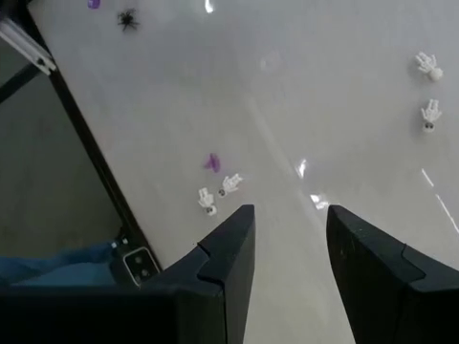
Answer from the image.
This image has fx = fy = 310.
From where the fingers are now, what move reaches the black spider? Give all three directions.

201 millimetres to the left / 105 millimetres up / 363 millimetres forward

